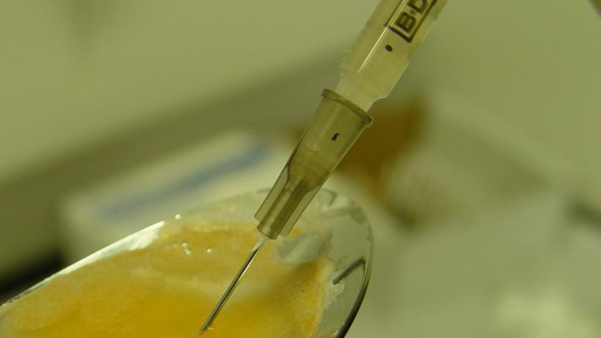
Q1. How far off is the metal needle at column 232, row 285 from whoever took this picture? A rough figure will do.
A1. 13 centimeters.

Q2. need distance the spot at pixel column 170, row 326 to the metal needle at column 232, row 285
A rough figure will do.
A2. 1 centimeter.

Q3. Estimate depth: the spot at pixel column 150, row 286. A rough figure will do.
A3. 14 centimeters.

Q4. For this image, determine the depth of the spot at pixel column 33, row 302. A rough figure will do.
A4. 14 centimeters.

Q5. how far the spot at pixel column 282, row 256 from the spot at pixel column 33, row 302
A rough figure will do.
A5. 3 centimeters.

Q6. What's the depth to the spot at pixel column 170, row 326? A rough figure will do.
A6. 13 centimeters.

